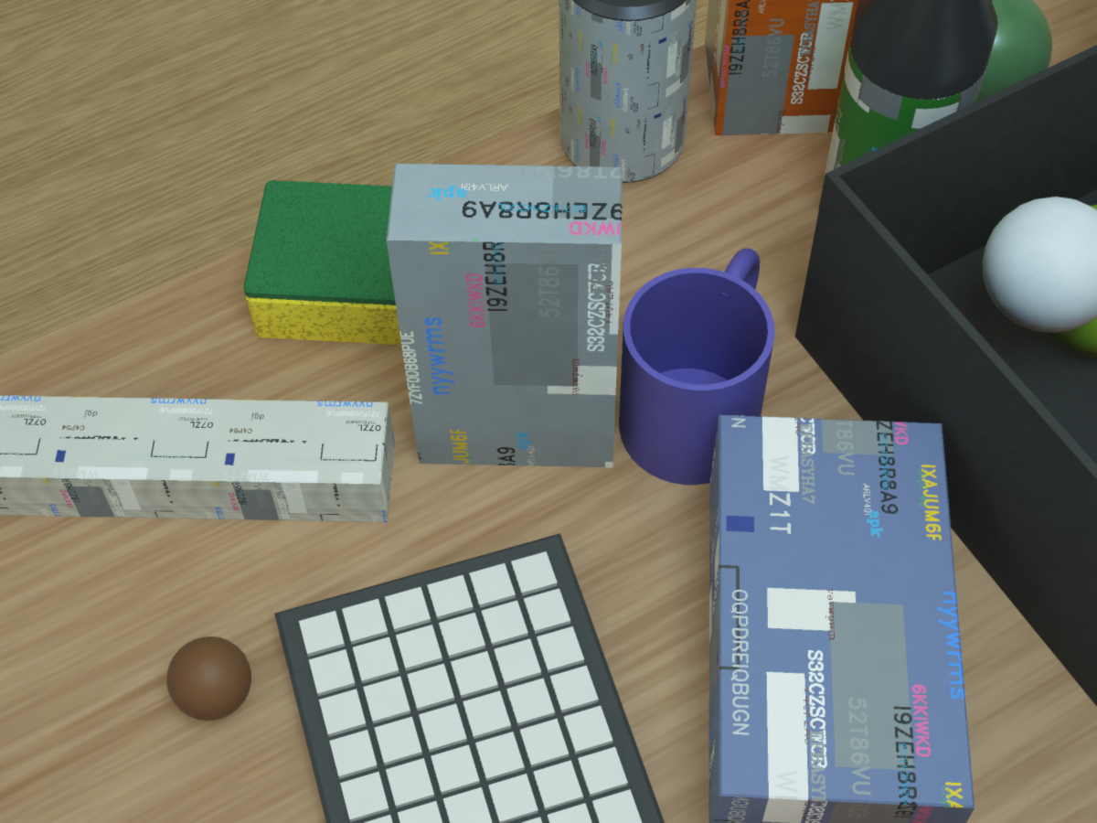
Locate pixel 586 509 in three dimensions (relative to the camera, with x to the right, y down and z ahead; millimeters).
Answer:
(17, 45, 774)

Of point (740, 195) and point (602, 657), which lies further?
point (740, 195)

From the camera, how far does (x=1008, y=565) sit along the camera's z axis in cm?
73.4

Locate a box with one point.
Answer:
[834,625]

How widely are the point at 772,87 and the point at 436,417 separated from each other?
26.1 cm

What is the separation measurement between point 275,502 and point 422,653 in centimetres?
10.1

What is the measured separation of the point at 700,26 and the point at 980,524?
135.1 centimetres

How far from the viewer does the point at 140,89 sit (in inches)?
76.80

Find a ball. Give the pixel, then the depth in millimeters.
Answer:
(1044, 264), 716 millimeters

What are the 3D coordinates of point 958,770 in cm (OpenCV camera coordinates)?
(15.5, 13.6, 64.1)

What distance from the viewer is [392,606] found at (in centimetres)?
73.0

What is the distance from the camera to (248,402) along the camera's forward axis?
0.765 m

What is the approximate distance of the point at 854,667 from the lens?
2.181ft

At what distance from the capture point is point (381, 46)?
1.984 m

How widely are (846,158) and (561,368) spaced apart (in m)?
0.192

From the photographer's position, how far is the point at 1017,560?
725 mm

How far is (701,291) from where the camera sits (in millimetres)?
760

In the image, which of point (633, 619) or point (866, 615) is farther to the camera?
point (633, 619)
